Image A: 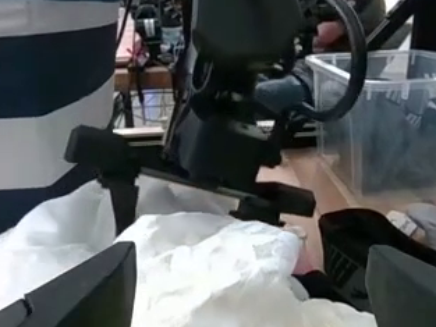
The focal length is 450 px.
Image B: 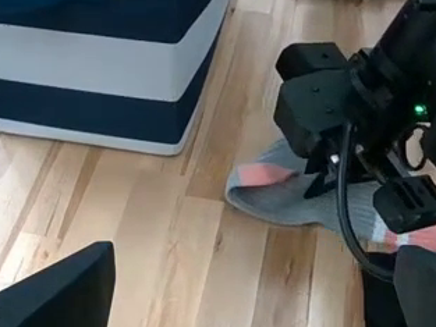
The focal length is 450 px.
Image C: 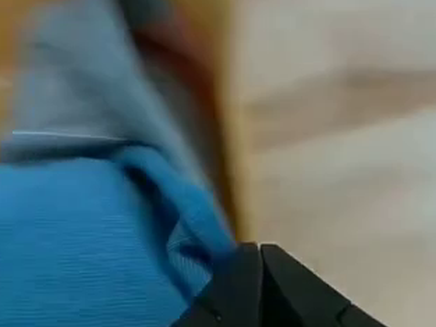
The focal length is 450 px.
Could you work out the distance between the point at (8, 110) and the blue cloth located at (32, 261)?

8.8 centimetres

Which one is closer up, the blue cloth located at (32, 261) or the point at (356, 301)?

The blue cloth located at (32, 261)

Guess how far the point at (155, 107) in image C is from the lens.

13.1 centimetres

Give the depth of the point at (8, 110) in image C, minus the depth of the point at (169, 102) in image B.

-21.3 centimetres

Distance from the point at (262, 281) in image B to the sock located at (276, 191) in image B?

9.3 centimetres

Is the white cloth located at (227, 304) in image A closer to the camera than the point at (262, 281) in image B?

Yep

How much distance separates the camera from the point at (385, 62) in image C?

18.2 centimetres

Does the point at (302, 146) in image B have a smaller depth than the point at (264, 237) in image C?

Nope

